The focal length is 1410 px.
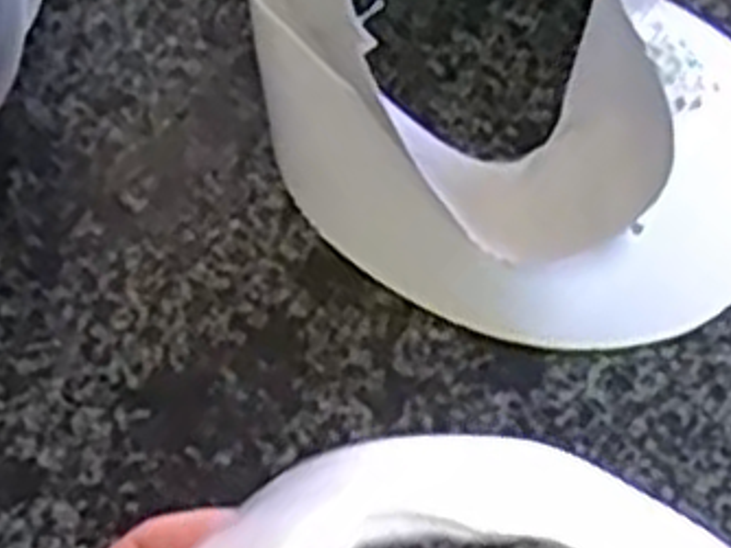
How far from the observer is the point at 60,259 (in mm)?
400

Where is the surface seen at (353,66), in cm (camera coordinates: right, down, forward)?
(-0.3, -5.0, 34.7)

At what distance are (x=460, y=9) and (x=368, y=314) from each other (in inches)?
4.16

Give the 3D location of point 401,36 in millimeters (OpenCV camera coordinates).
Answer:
(11, -71, 425)

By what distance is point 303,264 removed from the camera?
0.391m

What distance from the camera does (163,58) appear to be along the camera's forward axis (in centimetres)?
43.1

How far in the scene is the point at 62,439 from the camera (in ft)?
1.227

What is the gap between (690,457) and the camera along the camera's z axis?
35.0cm

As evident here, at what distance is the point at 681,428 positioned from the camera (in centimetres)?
35.5

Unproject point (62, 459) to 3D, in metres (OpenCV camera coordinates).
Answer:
(-0.078, 0.048, 0.372)

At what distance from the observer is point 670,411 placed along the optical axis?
35.7 cm

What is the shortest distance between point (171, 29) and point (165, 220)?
0.068m

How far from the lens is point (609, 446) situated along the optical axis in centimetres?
35.5

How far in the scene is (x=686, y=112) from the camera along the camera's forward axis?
37.1 cm
